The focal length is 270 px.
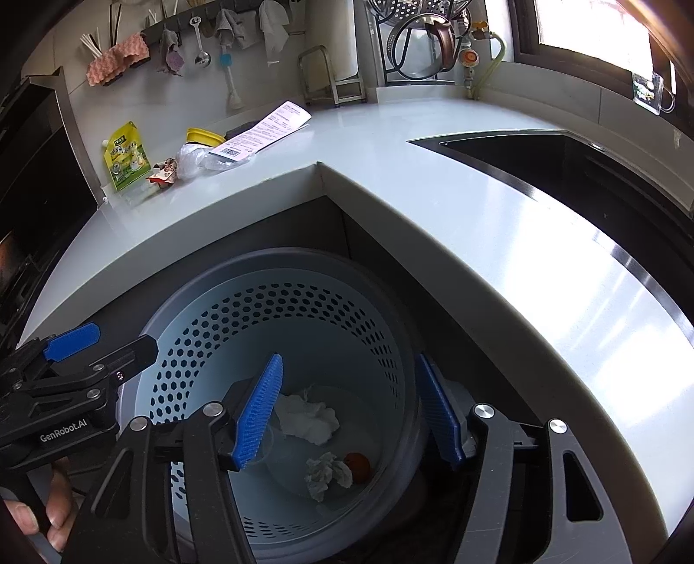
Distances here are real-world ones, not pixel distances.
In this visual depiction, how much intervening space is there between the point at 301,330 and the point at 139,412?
208 mm

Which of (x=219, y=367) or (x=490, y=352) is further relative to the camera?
(x=219, y=367)

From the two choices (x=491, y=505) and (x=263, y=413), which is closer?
(x=491, y=505)

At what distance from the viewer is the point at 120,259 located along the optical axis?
7.21 inches

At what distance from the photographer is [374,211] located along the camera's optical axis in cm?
16.8

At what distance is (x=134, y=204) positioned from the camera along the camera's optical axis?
0.977 feet

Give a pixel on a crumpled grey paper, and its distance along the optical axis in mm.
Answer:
(328, 473), 296 mm

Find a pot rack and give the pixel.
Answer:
(381, 52)

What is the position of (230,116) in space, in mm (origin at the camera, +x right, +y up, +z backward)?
(-329, 502, -570)

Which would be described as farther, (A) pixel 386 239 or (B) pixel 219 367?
(B) pixel 219 367

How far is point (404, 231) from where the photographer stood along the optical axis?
0.145 meters

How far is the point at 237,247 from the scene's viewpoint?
248 mm

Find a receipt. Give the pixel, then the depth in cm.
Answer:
(265, 130), 32.9 cm

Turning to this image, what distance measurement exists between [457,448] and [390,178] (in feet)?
0.557

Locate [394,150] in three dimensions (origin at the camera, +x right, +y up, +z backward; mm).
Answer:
(43, 135, -220)

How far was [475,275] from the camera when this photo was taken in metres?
0.105

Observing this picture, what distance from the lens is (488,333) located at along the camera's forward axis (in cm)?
11.0

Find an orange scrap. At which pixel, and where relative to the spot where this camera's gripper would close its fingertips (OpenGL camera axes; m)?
(358, 464), offset (0.012, -0.191, -0.180)

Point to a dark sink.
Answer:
(564, 174)

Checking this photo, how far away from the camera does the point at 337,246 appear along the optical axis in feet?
0.975

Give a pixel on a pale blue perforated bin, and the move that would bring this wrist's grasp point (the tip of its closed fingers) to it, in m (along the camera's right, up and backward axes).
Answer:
(269, 260), offset (-0.077, 0.070, -0.119)

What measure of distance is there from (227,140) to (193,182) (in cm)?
13.6

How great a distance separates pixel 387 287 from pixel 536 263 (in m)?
0.113
